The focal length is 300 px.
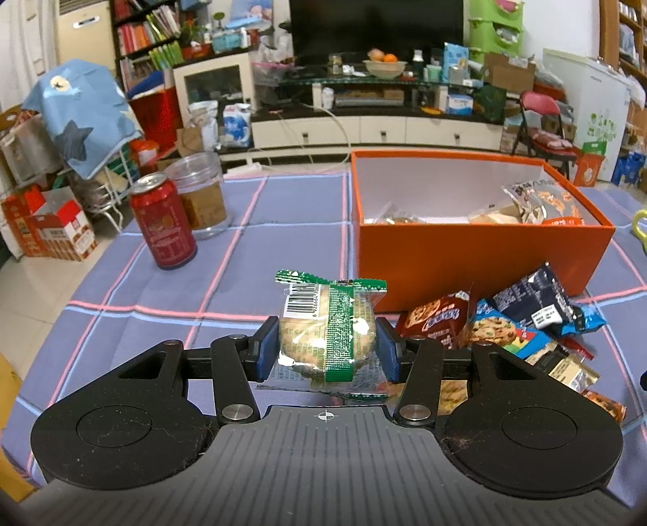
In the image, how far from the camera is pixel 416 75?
4.686 feet

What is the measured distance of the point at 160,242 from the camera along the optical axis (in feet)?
1.112

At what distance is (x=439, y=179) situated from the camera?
379 millimetres

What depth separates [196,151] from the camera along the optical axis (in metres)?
1.440

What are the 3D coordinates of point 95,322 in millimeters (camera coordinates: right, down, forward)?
(-301, 89, 291)

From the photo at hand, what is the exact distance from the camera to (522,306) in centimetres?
23.6

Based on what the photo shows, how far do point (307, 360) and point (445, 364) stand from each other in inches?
2.50

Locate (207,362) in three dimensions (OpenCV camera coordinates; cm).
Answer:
(-4.2, 3.7, 9.2)

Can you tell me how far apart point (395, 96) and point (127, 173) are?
4.648 feet

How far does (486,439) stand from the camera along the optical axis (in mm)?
46

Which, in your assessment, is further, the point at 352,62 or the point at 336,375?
the point at 352,62

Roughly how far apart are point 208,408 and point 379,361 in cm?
17.7

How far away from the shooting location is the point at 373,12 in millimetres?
1321

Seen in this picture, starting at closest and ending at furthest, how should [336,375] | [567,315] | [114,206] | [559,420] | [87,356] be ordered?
[559,420] < [336,375] < [567,315] < [87,356] < [114,206]

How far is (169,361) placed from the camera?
81 millimetres

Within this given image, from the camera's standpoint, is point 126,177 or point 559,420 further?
point 126,177

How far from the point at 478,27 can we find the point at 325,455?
2.219 metres

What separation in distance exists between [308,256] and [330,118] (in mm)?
1300

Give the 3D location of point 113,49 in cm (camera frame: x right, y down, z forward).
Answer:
(-159.4, -149.4, 138.1)

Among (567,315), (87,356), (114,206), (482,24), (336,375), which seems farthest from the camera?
(482,24)

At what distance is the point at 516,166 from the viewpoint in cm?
35.9

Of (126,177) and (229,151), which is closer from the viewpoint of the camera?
(126,177)

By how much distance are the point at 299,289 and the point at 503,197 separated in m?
0.369
